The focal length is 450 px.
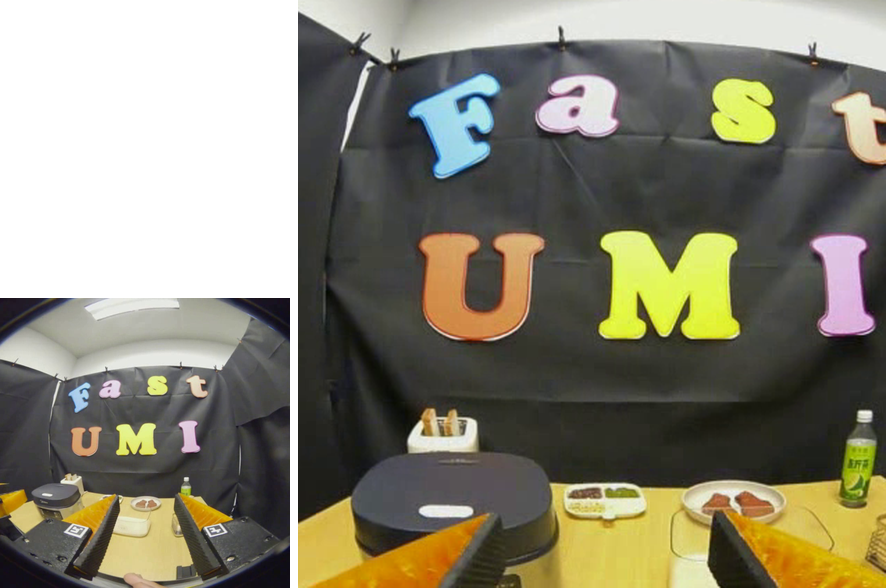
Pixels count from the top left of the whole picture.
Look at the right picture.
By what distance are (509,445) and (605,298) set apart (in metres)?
0.471

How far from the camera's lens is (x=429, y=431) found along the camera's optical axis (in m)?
0.736

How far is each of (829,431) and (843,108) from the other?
3.459 feet

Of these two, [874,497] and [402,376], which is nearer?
[874,497]

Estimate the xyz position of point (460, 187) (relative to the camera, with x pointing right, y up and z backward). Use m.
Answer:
(-0.351, 0.321, -1.108)

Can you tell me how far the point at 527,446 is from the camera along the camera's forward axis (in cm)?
100.3

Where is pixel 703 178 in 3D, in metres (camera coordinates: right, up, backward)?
(0.281, 0.344, -1.088)

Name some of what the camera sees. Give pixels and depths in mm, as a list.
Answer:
- rice cooker (454, 508): 370 mm
- bottle (858, 457): 646 mm

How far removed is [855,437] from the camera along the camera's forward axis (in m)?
0.671

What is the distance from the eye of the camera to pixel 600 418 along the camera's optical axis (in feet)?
3.347

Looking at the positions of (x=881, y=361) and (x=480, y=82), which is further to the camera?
(x=480, y=82)

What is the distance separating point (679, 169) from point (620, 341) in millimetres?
524

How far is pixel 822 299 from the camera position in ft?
3.284

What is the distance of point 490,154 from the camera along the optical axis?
1.113 metres

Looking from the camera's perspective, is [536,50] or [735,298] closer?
[735,298]

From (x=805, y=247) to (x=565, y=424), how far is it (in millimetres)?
788

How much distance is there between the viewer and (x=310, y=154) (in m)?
0.965

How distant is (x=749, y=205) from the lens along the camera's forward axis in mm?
1081
